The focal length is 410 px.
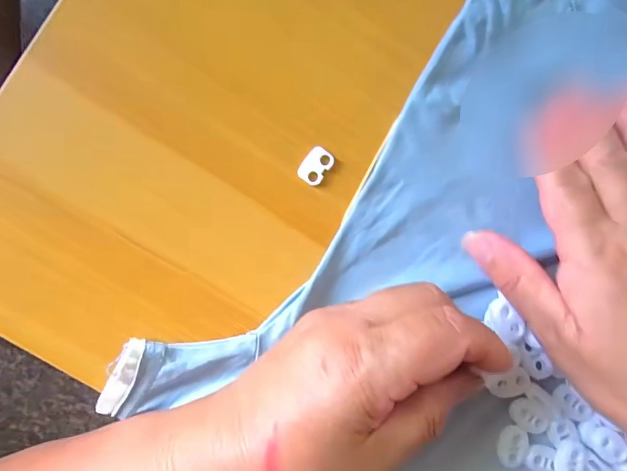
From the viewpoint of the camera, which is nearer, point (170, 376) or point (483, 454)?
point (170, 376)

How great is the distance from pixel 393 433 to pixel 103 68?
0.203 m

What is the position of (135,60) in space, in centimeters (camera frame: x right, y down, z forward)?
(-8.5, -8.4, 19.5)

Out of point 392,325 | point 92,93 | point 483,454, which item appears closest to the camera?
point 392,325

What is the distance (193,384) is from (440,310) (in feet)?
0.415

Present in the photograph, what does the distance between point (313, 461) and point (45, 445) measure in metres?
0.145

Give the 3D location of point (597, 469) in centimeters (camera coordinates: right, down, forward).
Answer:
(14.9, 12.3, 21.4)

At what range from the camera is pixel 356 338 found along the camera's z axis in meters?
0.143

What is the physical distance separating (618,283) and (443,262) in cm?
7.3

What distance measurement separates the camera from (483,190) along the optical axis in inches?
8.41

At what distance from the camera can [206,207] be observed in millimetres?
206

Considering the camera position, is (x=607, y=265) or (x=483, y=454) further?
(x=483, y=454)

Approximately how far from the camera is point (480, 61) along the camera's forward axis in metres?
0.207

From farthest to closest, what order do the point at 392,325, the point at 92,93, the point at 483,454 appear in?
the point at 483,454 > the point at 92,93 > the point at 392,325

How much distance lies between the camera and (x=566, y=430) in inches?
8.60

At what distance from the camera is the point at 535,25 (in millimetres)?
211

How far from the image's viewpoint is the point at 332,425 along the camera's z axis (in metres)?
0.134

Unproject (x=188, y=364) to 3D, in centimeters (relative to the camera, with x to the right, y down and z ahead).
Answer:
(-6.0, 6.2, 19.4)

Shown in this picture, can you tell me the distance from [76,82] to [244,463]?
181mm

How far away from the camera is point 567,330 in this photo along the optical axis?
0.172m

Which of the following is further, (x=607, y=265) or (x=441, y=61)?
(x=441, y=61)

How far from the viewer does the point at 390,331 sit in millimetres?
144

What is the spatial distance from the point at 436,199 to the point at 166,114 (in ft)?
0.462
